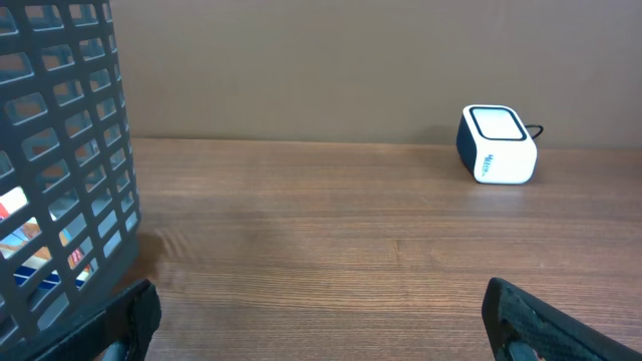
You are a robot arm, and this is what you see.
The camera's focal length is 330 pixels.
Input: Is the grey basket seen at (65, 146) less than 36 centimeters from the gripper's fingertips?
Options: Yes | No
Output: Yes
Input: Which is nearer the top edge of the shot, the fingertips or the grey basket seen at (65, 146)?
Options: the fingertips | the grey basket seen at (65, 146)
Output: the grey basket seen at (65, 146)
